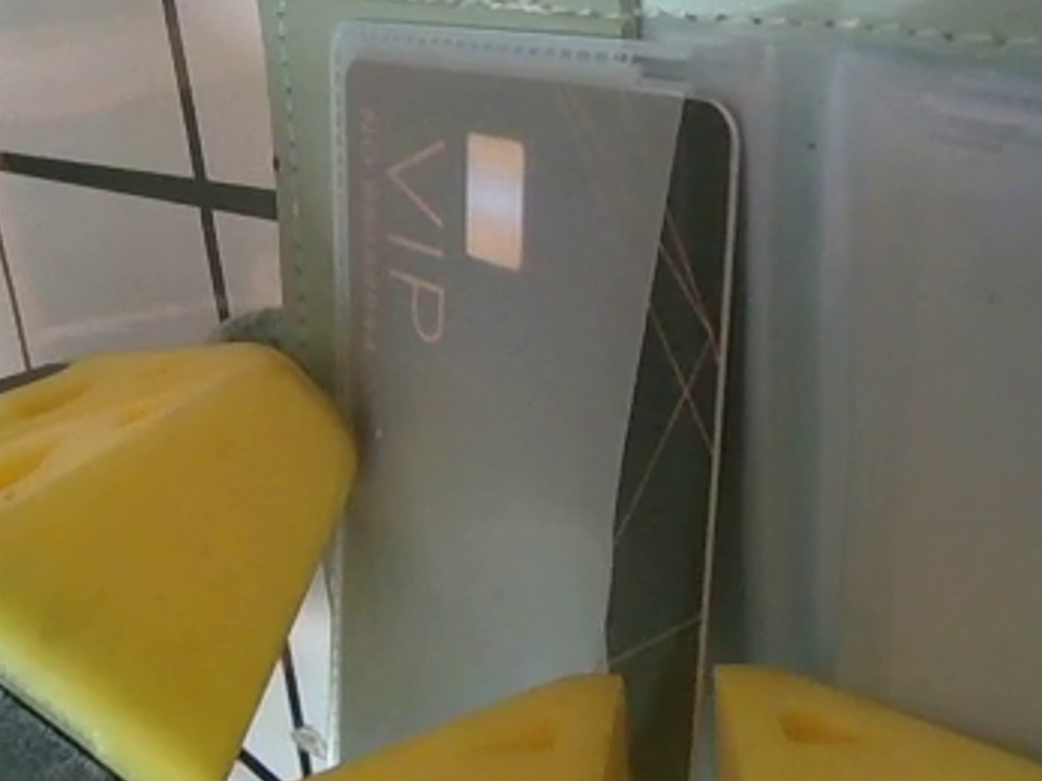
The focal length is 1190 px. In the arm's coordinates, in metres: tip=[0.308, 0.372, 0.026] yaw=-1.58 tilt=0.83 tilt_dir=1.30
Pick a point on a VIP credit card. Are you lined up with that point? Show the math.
VIP credit card: pixel (536, 250)
Where the gripper would land if it went straight down: (682, 723)
Error right in the image: about -0.021 m
Error up in the image: about 0.035 m
Image right, in the arm's axes = (cos(yaw), sin(yaw)) = (cos(-1.58), sin(-1.58)) = (-0.009, -1.000)
Image up, in the arm's axes = (-sin(yaw), cos(yaw)) = (1.000, -0.009)
Move = error right * image right + error up * image up = -0.021 * (-0.009, -1.000) + 0.035 * (1.000, -0.009) = (0.035, 0.021) m
New position = tip + move = (0.308, 0.372) + (0.035, 0.021) = (0.343, 0.393) m
Length of the move = sqrt(0.035^2 + 0.021^2) = 0.041 m
Lined up (within 0.02 m)? 0.041 >= 0.02, so no
